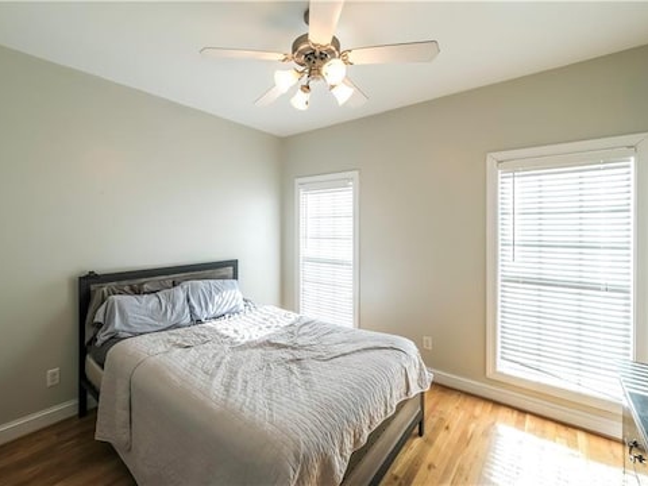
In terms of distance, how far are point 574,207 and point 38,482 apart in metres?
3.84

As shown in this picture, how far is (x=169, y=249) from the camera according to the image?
2870mm

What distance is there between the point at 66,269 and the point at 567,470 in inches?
138

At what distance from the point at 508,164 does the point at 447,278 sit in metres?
1.05

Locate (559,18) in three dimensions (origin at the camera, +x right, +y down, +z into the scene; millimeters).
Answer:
(1307, -1271, 1999)

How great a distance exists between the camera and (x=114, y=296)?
2222 mm

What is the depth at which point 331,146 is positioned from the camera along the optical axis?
12.2ft

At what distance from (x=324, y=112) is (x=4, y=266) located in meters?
2.93

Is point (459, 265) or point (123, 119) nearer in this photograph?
point (123, 119)

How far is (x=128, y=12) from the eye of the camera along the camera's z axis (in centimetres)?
169

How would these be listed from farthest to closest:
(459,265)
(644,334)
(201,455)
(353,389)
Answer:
(459,265) → (644,334) → (353,389) → (201,455)

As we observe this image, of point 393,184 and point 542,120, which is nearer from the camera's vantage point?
point 542,120

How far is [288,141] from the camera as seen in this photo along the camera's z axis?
4069 millimetres

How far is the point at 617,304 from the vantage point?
2452 mm

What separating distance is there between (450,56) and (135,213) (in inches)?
106

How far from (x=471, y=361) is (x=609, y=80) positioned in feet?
7.44

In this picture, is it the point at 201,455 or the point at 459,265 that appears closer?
the point at 201,455

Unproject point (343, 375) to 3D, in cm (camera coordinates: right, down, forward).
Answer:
(9, 69, 171)

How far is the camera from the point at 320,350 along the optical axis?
206 cm

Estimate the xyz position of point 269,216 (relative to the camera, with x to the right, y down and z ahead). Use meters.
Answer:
(-0.70, -0.33, 3.96)

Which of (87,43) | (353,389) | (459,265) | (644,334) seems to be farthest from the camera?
(459,265)

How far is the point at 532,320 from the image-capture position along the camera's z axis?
8.98 ft

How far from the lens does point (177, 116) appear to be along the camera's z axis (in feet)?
9.51
